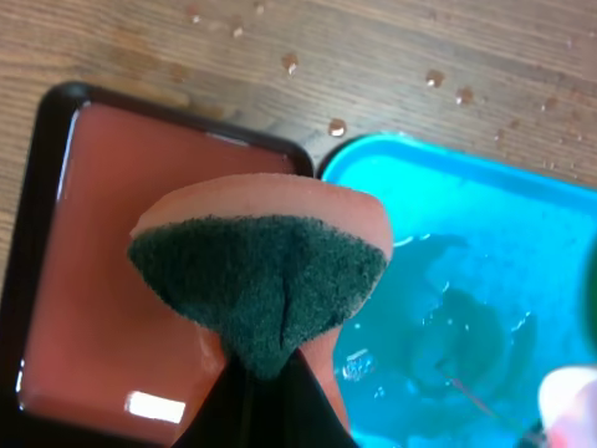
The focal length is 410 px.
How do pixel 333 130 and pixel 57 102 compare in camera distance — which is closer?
pixel 57 102

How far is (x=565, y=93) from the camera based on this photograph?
1.056ft

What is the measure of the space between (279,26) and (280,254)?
0.857 feet

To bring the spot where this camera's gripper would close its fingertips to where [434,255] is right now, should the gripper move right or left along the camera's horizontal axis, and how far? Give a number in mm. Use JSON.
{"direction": "right", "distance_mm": 115}

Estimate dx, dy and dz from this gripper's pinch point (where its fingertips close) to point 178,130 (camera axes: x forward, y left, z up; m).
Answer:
(0.196, 0.079, 0.103)

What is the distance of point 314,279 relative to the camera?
0.270 feet

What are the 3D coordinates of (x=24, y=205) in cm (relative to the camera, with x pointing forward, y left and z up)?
(25.4, 18.3, 1.2)

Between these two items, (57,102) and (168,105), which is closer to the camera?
(57,102)

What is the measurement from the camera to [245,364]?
0.080 meters

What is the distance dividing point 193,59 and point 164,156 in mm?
74

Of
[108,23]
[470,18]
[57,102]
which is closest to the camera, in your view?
[57,102]

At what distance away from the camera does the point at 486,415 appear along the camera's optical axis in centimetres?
34.7

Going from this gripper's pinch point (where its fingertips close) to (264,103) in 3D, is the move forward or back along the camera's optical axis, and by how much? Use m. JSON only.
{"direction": "forward", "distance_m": 0.205}

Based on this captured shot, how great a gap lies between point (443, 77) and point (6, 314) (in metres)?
0.360

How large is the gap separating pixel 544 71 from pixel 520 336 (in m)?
0.207

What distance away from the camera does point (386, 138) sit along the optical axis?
0.298 m

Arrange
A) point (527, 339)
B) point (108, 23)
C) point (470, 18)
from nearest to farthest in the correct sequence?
point (108, 23) → point (470, 18) → point (527, 339)

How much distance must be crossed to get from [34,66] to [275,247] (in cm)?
30.0

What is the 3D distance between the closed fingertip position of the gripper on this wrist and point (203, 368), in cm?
24.7

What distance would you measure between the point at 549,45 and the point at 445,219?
0.490 feet

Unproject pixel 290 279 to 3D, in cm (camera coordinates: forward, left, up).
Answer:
(8.0, 0.2, -1.1)

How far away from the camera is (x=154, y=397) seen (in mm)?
317

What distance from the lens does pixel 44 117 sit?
24.8cm

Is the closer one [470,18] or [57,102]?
[57,102]

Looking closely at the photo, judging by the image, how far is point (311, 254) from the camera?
3.23 inches

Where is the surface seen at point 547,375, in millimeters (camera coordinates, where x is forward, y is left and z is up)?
(341, -201, -122)

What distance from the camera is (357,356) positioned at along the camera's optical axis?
1.081 ft
